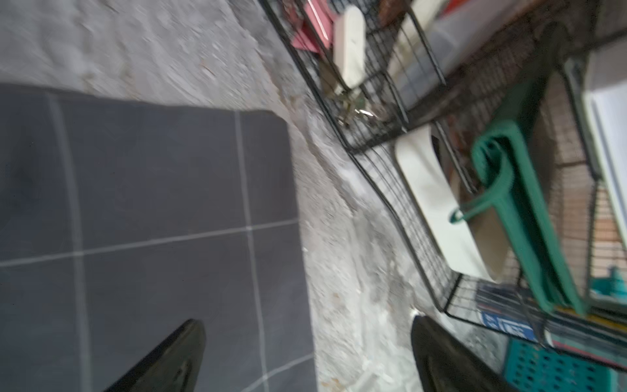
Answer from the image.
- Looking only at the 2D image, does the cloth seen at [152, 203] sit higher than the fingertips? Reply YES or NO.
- YES.
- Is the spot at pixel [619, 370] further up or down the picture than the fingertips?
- Down.
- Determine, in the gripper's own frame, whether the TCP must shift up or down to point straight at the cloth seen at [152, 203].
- Up.
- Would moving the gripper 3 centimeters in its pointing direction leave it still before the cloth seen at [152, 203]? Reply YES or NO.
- YES.
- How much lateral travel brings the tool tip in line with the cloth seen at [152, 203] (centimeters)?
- Left by 9.9 centimeters.
